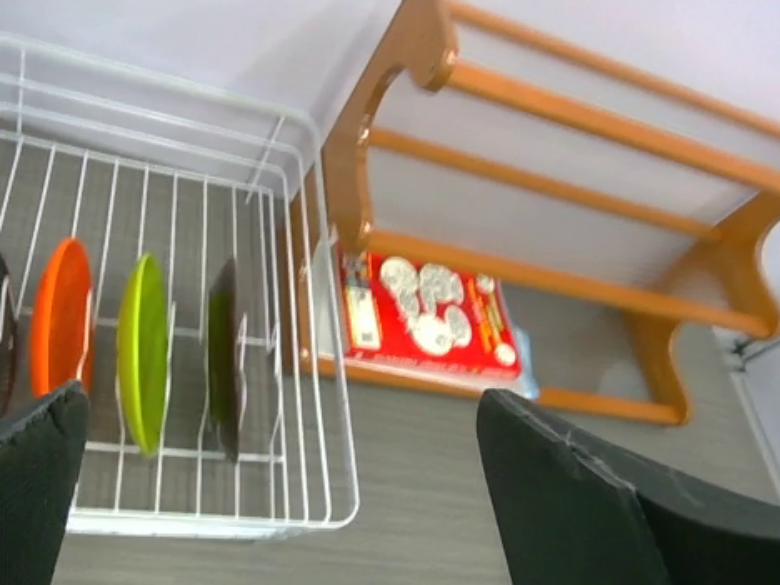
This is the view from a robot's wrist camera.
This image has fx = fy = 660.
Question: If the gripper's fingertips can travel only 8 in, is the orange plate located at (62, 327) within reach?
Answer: No

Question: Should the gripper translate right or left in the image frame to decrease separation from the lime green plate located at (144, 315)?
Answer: Left

